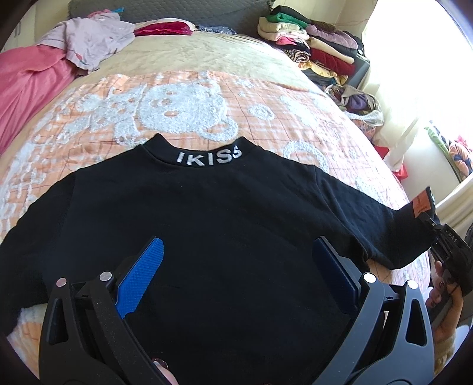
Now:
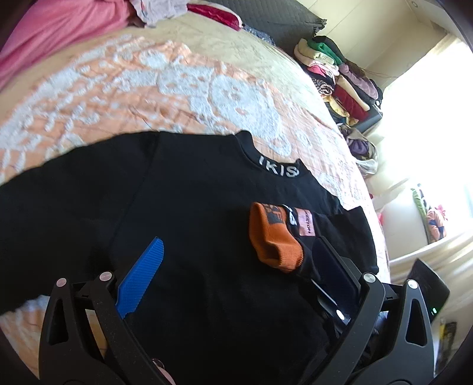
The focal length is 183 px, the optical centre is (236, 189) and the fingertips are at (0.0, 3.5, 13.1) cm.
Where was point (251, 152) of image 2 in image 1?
[165, 154]
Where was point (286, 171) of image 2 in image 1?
[217, 158]
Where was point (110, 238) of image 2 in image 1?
[42, 269]
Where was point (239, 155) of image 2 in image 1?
[150, 161]
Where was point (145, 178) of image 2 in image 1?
[66, 213]
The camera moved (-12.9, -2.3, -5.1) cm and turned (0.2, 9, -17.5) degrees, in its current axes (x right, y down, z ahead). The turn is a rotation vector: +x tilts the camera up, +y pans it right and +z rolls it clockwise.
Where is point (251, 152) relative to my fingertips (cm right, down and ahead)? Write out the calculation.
Same point in image 1: (165, 154)
Lens distortion: small
With the camera's turn undone = (165, 154) rotated by (-0.2, -9, 17.5) degrees = (145, 126)
Disparity in x = 145 − 251 = -106 px
Pixels from centre = 145 − 236 = -91 px
Depth = (focal length × move right − pixels from centre × move ahead) ÷ disparity = (183 × (-12.9) − (-91) × (-5.1)) ÷ (-106) = (-2360.7 − 464.1) ÷ (-106) = -2824.8 ÷ (-106) = 26.6 cm
Right of the camera = (x − centre x) × depth ÷ focal length = (251 − 236) × 26.6 ÷ 183 = 2.2 cm
Down from the camera = (y − centre y) × depth ÷ focal length = (152 − 189) × 26.6 ÷ 183 = -5.4 cm
From the fingertips = (right, down, depth) − fingertips = (2.2, -5.4, 26.6) − (0.0, 3.5, 13.1) = (2.2, -8.9, 13.5) cm
Would closing now pinch that exact spot? no
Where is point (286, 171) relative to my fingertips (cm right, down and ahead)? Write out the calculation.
Same point in image 1: (217, 158)
Lens distortion: small
With the camera's turn undone = (217, 158) rotated by (-0.2, -9, 17.5) degrees = (198, 149)
Disparity in x = 198 − 286 = -88 px
Pixels from centre = 198 − 236 = -38 px
Depth = (focal length × move right − pixels from centre × move ahead) ÷ disparity = (183 × (-12.9) − (-38) × (-5.1)) ÷ (-88) = (-2360.7 − 193.8) ÷ (-88) = -2554.5 ÷ (-88) = 29.0 cm
Right of the camera ≈ 8.3 cm
Down from the camera ≈ -2.9 cm
From the fingertips = (right, down, depth) − fingertips = (8.3, -2.9, 29.0) − (0.0, 3.5, 13.1) = (8.3, -6.4, 15.9) cm
Would closing now pinch that exact spot? no
